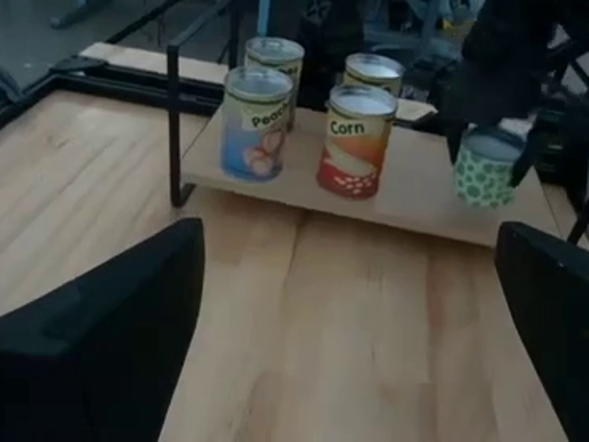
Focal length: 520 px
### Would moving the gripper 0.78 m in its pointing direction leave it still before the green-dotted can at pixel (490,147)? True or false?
False

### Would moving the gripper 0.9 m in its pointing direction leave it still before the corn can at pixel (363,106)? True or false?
False

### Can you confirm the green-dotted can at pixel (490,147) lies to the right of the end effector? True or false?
True

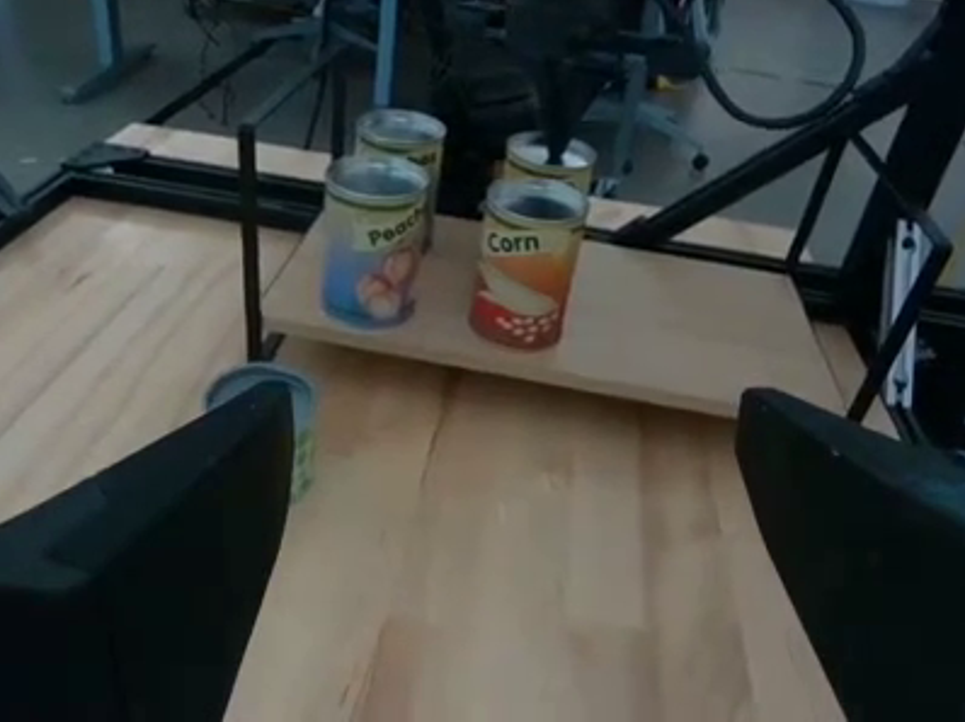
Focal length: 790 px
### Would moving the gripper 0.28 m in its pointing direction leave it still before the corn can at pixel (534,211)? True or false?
True

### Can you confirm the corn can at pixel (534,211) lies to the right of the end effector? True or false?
True

